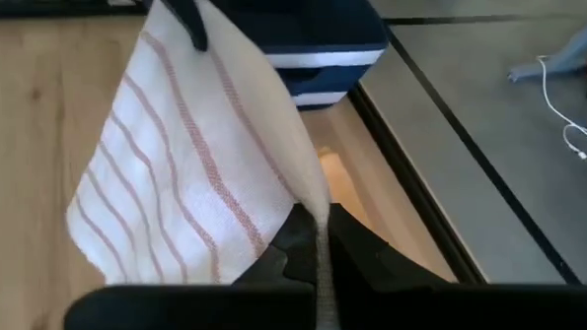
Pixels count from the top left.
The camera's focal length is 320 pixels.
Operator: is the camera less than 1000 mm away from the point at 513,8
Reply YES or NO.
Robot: NO
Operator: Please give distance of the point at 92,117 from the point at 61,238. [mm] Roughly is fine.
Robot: 160 mm
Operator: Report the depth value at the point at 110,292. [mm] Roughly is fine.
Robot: 33 mm
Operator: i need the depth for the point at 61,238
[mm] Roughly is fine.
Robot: 315 mm
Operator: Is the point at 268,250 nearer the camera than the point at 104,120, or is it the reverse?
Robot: the point at 268,250
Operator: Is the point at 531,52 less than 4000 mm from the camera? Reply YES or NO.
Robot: YES
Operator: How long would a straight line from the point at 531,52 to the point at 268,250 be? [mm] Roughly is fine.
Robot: 2837 mm
